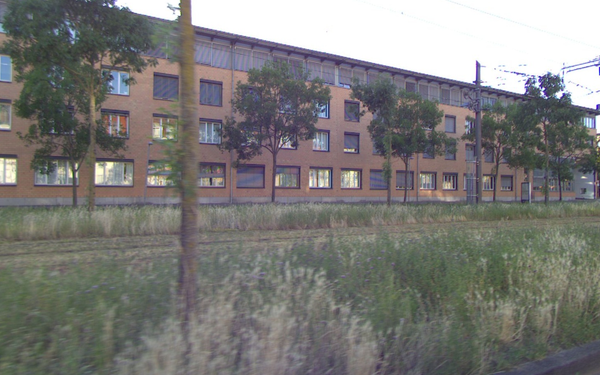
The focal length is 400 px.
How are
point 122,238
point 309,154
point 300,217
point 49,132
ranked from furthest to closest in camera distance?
point 309,154, point 49,132, point 300,217, point 122,238

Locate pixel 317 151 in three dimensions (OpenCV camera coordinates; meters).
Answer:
(1.62, -3.38, 39.30)

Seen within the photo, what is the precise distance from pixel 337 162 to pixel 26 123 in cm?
2645

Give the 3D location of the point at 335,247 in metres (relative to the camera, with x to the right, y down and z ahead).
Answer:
(0.50, 0.83, 5.94)

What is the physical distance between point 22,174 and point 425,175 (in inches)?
1577

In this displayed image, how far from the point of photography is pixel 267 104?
2493 centimetres

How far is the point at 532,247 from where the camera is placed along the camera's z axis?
544cm

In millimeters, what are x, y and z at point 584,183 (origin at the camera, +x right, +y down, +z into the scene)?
(46697, -703, 68869)

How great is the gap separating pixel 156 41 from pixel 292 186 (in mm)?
34898

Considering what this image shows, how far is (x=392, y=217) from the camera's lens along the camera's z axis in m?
15.9

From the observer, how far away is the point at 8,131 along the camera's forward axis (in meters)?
26.0

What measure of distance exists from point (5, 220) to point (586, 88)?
22.5 m

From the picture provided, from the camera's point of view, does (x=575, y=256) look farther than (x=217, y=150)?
No

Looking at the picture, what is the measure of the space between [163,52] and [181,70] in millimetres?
198

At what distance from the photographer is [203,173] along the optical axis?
33843 millimetres

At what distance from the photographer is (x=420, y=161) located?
46972mm

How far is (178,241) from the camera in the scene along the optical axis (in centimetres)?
876

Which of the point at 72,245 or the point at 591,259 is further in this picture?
the point at 72,245

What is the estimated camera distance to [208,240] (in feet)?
29.4

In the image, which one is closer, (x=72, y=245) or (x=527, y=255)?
(x=527, y=255)

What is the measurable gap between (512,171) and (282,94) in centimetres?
3956

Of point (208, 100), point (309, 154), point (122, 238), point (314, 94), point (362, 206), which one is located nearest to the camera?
point (122, 238)

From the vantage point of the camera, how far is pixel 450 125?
4999 centimetres
